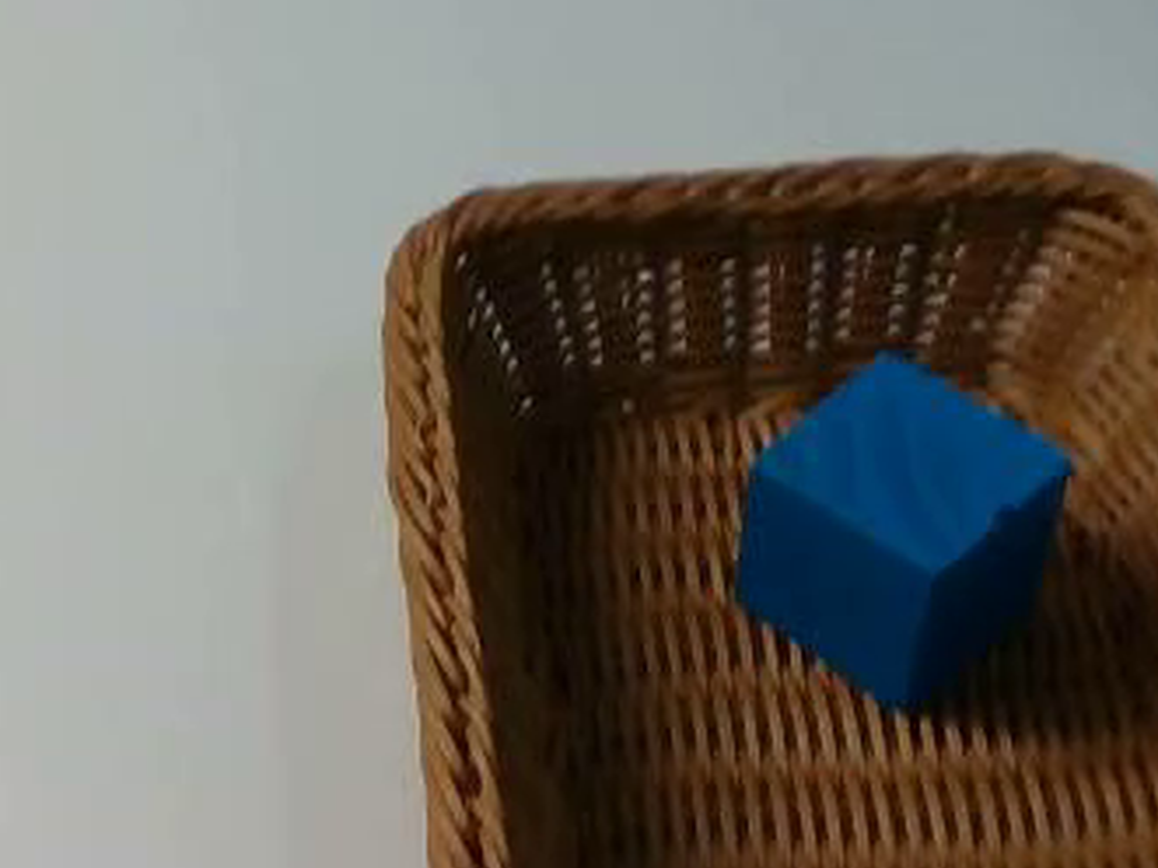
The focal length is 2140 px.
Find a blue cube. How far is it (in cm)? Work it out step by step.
Position in the image: (900, 516)
Edge pixels: (815, 652), (980, 404)
Size in the image = √((980 - 815)² + (652 - 404)²) = 298 px
Actual size ≈ 6.8 cm
Depth = focal length × actual size / size in the image = 2140 × 6.8 / 298 = 48.8 cm
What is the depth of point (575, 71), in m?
0.700
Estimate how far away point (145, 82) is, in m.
0.717
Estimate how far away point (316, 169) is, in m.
0.674
